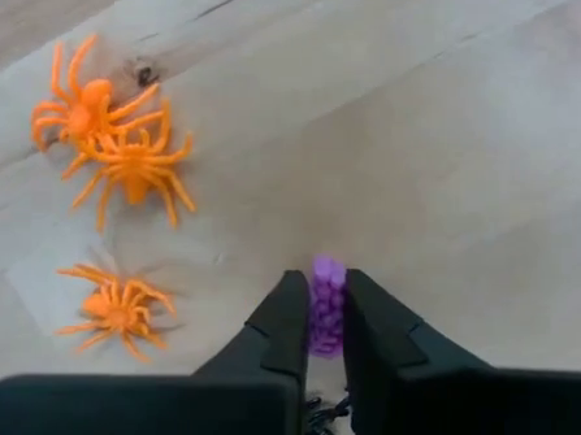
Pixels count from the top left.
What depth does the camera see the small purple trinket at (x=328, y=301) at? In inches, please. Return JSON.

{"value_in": 4.0}

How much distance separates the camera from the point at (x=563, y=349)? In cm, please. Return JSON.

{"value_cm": 10.8}

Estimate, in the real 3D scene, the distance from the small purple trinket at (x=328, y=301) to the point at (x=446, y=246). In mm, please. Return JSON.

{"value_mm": 32}

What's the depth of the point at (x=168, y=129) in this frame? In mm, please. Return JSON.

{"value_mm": 97}

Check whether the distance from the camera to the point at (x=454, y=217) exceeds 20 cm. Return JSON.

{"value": false}

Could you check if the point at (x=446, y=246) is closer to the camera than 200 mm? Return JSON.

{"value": true}

